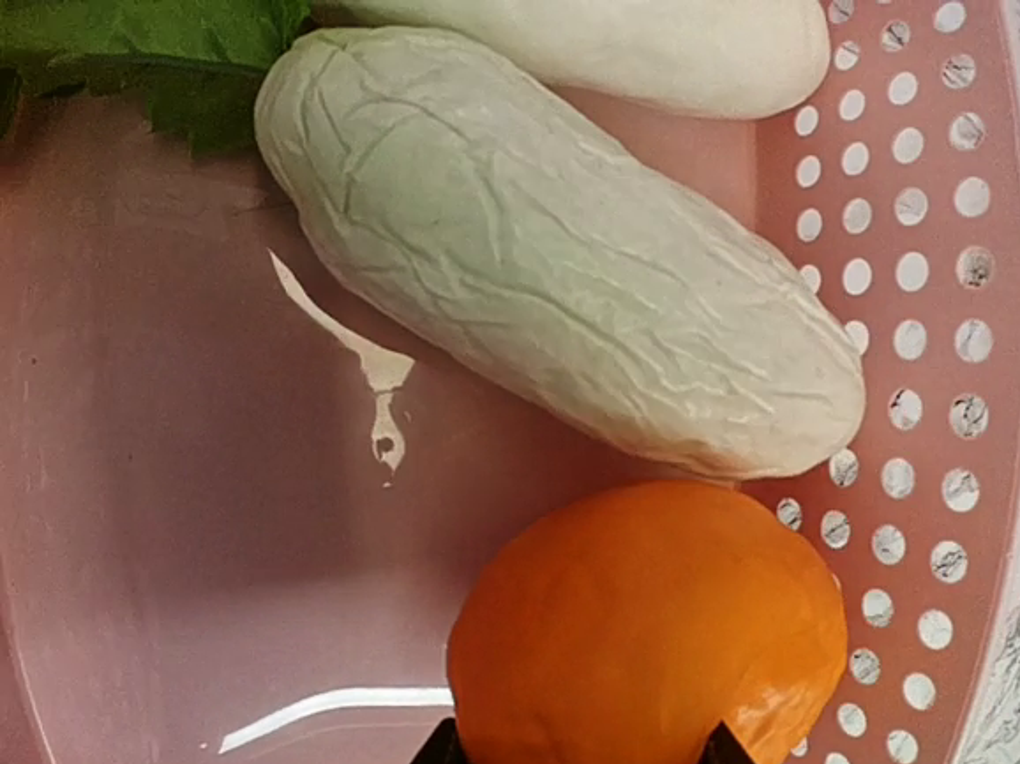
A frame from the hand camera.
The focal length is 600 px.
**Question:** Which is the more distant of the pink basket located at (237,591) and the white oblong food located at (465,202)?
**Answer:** pink basket

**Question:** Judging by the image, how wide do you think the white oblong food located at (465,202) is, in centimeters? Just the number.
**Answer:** 4.3

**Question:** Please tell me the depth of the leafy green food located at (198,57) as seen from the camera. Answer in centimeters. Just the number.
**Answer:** 7.0

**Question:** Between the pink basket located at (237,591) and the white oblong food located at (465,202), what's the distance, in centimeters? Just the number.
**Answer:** 9.5

